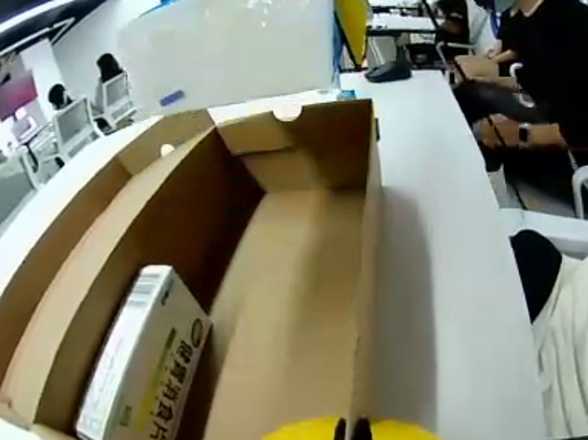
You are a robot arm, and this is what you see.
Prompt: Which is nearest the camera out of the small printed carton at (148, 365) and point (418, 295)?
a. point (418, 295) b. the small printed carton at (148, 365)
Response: b. the small printed carton at (148, 365)

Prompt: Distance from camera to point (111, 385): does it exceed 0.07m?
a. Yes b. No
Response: a. Yes

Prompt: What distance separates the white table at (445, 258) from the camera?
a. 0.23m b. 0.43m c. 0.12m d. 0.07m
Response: a. 0.23m

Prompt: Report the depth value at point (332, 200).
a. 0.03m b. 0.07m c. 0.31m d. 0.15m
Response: c. 0.31m

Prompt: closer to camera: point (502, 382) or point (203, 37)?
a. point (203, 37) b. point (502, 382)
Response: a. point (203, 37)

